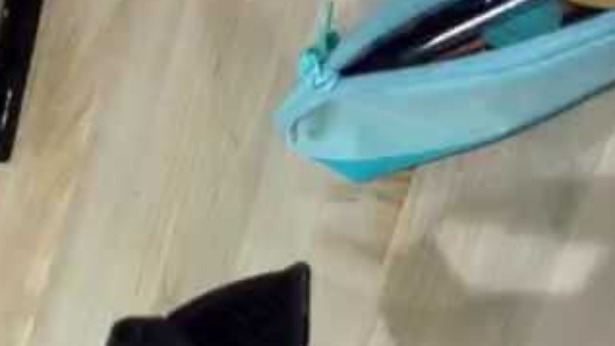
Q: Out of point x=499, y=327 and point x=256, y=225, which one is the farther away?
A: point x=256, y=225
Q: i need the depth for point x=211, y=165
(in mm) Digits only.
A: 460
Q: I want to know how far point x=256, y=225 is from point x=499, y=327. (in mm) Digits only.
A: 161
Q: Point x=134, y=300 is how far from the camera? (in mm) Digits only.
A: 472
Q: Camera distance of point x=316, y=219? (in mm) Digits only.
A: 430
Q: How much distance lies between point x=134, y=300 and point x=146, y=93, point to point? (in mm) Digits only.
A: 140
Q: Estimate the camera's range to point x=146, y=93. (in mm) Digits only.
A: 484
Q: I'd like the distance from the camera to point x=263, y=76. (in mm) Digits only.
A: 452
